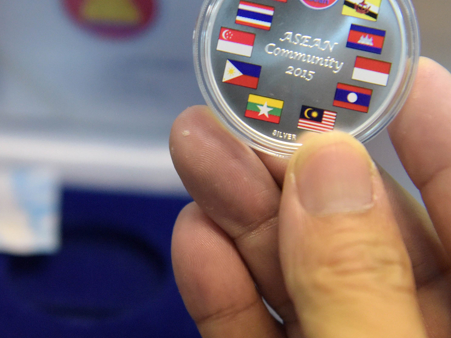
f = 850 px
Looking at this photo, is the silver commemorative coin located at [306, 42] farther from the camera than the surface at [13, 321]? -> No
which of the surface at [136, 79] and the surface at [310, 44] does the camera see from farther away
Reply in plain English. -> The surface at [136, 79].
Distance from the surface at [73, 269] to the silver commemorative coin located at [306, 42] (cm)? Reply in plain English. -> ~9.2 centimetres
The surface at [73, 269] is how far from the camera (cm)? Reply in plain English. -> I'd say 21.8 centimetres.
